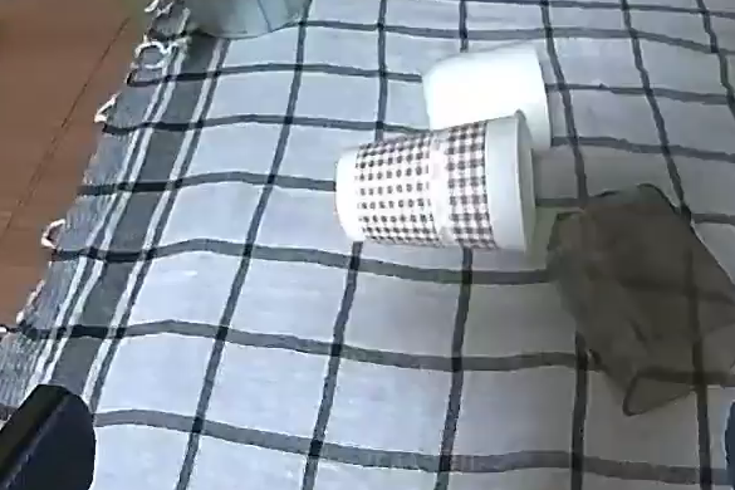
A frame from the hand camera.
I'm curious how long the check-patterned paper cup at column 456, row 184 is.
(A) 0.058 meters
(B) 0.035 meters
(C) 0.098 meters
C
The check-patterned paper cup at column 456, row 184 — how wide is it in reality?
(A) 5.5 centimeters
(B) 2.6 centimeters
A
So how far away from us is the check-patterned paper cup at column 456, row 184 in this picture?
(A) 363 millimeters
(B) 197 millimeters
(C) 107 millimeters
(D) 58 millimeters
A
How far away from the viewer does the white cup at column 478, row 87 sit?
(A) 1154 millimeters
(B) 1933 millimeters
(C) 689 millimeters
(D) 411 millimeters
D
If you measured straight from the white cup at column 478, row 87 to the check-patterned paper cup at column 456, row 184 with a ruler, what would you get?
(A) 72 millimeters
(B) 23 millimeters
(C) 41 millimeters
A
